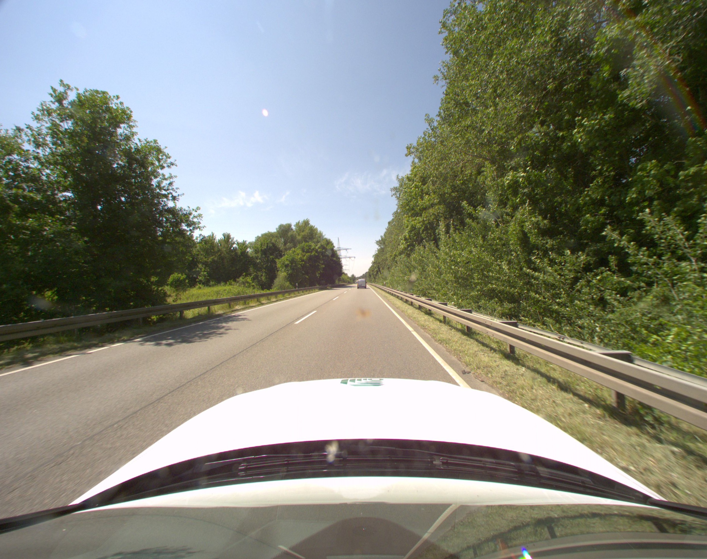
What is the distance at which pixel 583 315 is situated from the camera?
5806 millimetres

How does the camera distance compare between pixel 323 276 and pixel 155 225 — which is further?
pixel 323 276

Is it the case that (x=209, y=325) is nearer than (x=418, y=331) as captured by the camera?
No

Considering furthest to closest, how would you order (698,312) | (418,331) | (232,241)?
(232,241) > (418,331) > (698,312)

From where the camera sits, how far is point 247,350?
5.98 m

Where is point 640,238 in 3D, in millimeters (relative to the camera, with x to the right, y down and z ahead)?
(10006, -1386, 9380)

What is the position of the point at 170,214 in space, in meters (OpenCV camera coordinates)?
(-8.02, -2.69, 11.32)

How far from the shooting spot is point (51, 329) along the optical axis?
6172 mm

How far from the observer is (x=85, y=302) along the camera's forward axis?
9.11 meters

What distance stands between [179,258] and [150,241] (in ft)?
8.53

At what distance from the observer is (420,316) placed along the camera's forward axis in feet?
33.5

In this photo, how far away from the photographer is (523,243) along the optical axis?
31.0ft

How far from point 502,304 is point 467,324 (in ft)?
12.3

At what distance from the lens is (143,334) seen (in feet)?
26.8

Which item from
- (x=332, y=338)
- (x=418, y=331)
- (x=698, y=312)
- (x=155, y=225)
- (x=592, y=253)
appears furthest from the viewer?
(x=155, y=225)

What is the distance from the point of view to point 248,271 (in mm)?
58498

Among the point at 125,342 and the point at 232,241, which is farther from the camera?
the point at 232,241

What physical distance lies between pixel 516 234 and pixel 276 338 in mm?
8281

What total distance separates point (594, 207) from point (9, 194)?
17286 mm

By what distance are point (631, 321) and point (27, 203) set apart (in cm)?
1578

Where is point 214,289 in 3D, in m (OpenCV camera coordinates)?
(-25.81, 2.10, 47.54)

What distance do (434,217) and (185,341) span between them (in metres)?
15.2

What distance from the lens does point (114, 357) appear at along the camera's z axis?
5571 millimetres
